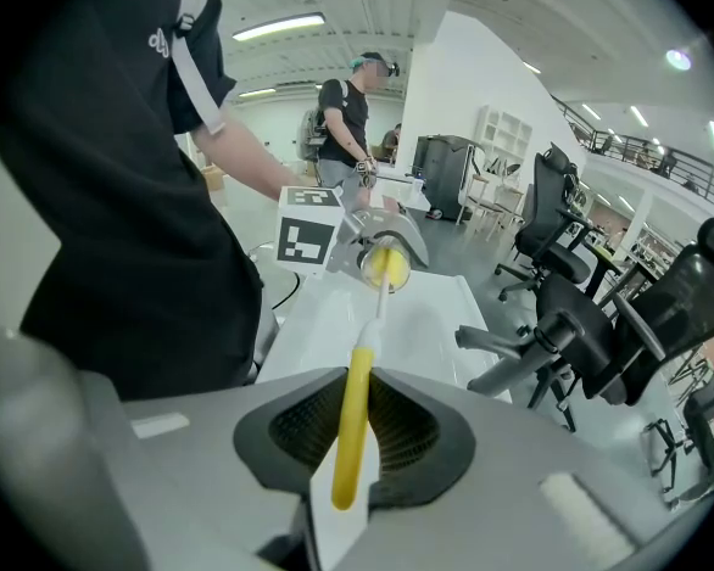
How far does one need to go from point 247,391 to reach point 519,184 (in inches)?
155.07

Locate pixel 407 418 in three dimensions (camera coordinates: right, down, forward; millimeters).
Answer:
(22, 58, 69)

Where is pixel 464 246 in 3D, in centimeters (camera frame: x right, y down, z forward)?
(110.1, -39.3, 168.0)

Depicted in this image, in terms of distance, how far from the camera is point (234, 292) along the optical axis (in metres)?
0.235

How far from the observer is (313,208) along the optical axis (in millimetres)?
152

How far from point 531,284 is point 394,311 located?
4.573 ft

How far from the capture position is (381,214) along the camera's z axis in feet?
0.621

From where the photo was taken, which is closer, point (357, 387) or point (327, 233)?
point (357, 387)

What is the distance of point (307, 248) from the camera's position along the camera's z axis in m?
0.180

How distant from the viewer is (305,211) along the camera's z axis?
0.151 meters

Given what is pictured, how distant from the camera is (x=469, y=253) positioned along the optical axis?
157.8cm

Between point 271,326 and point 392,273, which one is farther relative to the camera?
point 271,326

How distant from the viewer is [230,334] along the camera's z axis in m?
0.223

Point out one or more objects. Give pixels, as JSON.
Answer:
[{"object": "brush", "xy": [383, 296]}]

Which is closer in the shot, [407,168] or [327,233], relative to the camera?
[327,233]

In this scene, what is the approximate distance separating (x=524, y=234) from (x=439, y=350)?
49.49 inches

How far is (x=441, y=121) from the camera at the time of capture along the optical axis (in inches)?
79.54

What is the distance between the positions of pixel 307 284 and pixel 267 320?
4.50 inches
